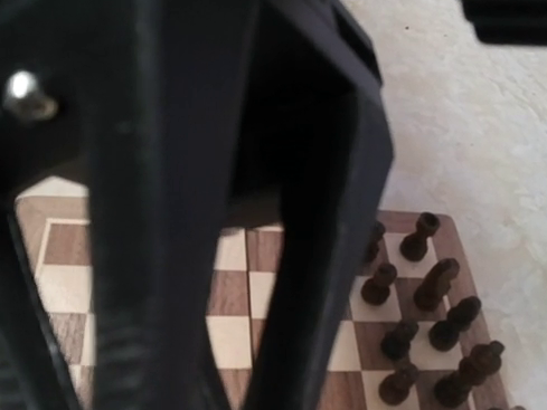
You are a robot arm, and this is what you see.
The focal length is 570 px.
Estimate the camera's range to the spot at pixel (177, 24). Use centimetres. 6.1 cm
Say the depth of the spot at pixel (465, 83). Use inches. 21.3 in
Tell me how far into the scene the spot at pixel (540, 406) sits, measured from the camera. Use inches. 12.9 in
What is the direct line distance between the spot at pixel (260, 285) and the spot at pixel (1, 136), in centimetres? 25.4 cm
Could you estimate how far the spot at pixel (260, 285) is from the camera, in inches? 12.7 in
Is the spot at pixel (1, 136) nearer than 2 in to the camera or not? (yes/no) No
